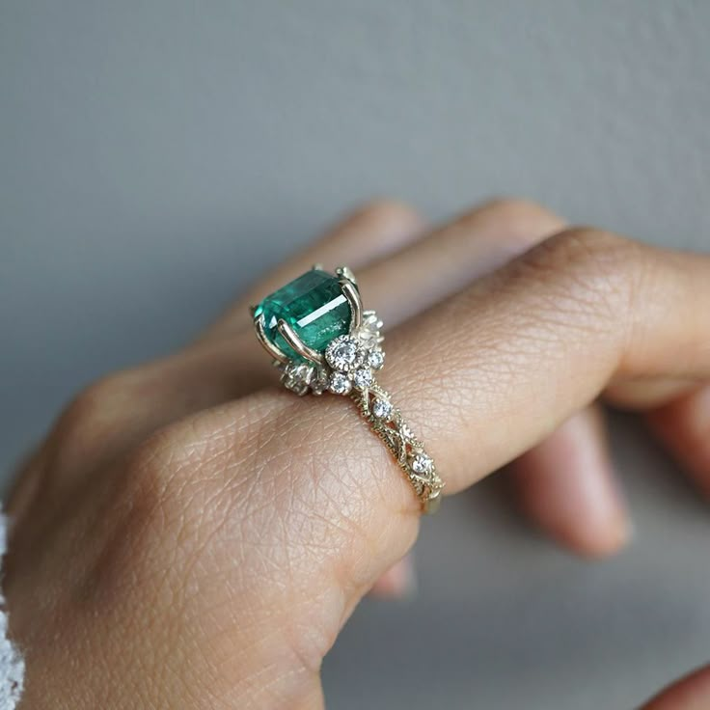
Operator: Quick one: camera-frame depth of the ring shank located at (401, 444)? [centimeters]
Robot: Looks like 10.0cm.
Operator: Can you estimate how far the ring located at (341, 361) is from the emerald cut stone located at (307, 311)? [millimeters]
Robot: Around 6mm, point to point.
